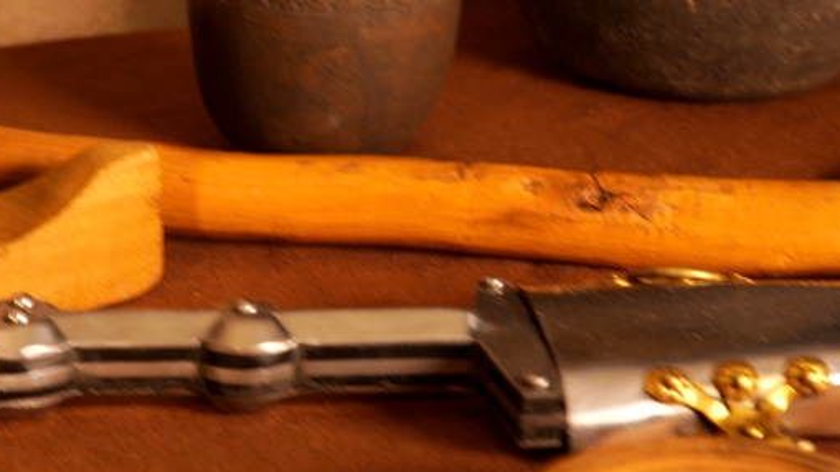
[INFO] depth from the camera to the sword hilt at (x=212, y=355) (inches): 21
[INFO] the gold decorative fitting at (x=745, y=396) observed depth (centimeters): 53
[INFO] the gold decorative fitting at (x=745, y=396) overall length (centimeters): 4
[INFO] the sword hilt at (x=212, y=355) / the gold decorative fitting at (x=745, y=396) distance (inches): 4
